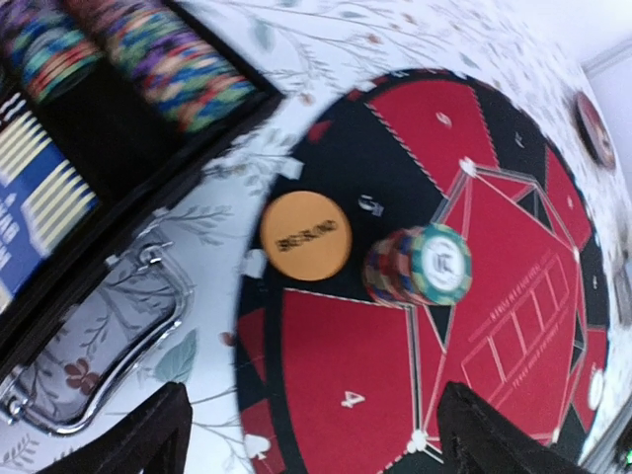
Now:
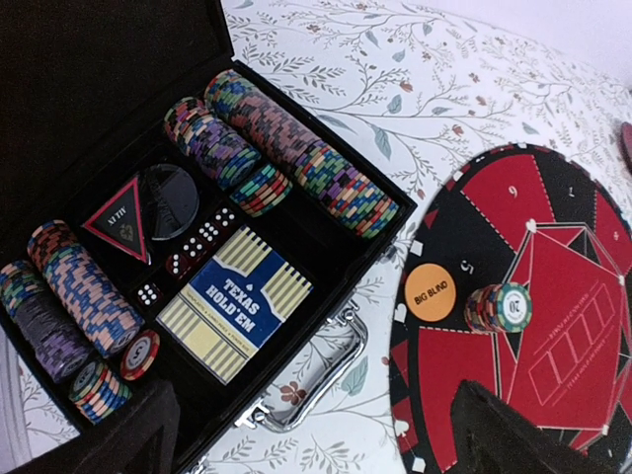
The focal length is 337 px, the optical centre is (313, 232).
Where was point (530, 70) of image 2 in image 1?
[475, 10]
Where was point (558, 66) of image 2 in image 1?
[508, 18]
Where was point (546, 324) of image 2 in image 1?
[487, 299]
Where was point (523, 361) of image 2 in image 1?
[455, 350]
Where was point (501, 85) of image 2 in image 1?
[438, 12]
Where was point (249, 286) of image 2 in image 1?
[11, 197]
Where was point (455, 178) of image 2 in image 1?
[364, 88]
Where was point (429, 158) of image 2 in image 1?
[328, 61]
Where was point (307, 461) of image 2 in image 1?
out of view
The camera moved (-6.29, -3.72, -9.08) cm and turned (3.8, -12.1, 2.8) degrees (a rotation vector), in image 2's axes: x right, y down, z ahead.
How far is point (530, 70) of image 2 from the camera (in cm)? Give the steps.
In image 1: (475, 10)
Lens distortion: too large to triangulate
Estimated depth ≈ 41.3 cm
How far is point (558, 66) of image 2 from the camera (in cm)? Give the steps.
In image 1: (508, 18)
Lens distortion: too large to triangulate
Estimated depth ≈ 44.6 cm
